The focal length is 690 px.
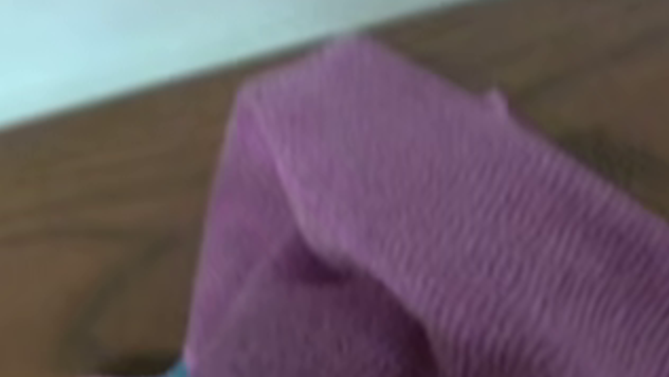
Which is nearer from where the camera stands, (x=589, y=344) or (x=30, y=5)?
(x=589, y=344)

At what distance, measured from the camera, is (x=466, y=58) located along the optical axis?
0.242m

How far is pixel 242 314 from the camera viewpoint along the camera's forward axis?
140 millimetres

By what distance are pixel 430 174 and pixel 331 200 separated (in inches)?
0.81

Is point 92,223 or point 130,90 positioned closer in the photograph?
point 92,223

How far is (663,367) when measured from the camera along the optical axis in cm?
12.6

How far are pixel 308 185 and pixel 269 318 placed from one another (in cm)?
2.9

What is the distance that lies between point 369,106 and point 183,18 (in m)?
0.125

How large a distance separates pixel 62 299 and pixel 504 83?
0.158 metres

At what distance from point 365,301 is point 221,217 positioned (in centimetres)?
4.5

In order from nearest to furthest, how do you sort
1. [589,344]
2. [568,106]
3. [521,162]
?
[589,344], [521,162], [568,106]

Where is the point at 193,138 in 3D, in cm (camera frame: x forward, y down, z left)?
(23.4, -1.7, 4.9)

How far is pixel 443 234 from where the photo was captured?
13.3 cm

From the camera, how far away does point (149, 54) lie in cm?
25.7

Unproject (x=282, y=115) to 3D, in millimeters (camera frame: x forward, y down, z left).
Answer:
(157, -16, 12)

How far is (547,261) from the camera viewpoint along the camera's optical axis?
130 millimetres

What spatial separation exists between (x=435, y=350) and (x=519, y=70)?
13.7 cm

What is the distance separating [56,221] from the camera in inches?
8.69

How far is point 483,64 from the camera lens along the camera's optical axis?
0.787ft

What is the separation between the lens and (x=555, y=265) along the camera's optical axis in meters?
0.130

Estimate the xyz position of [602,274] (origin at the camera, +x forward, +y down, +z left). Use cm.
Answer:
(13.1, 1.6, -4.8)

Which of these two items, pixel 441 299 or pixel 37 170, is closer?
pixel 441 299

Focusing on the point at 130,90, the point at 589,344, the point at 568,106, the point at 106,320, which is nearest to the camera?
the point at 589,344
